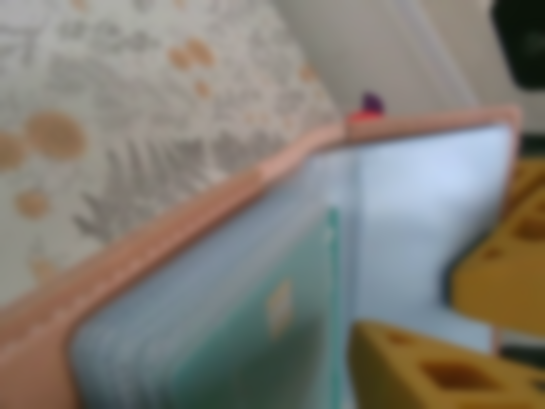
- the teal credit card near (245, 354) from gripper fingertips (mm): 28
